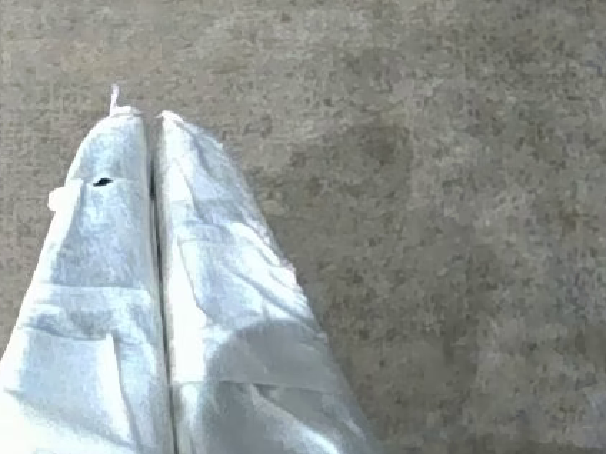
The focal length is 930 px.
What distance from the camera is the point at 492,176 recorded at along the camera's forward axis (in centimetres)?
69.7

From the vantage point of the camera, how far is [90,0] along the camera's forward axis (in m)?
0.621

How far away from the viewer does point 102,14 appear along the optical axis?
24.51 inches

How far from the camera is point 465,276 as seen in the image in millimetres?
688

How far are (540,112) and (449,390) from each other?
0.205m

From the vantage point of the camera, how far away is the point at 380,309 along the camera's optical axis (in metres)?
0.670

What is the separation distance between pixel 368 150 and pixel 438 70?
0.251 ft

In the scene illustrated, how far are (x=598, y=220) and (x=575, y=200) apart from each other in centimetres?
2.1

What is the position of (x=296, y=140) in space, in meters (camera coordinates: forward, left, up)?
(0.658, 0.007, 0.059)

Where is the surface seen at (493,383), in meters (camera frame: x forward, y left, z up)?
(0.690, -0.123, -0.106)

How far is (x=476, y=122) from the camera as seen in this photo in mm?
696

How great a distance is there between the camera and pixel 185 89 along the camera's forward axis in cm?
63.7

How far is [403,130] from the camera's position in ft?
2.232

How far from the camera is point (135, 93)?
623 mm

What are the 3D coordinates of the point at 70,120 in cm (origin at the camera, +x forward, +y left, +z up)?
(61.2, 15.6, 7.2)
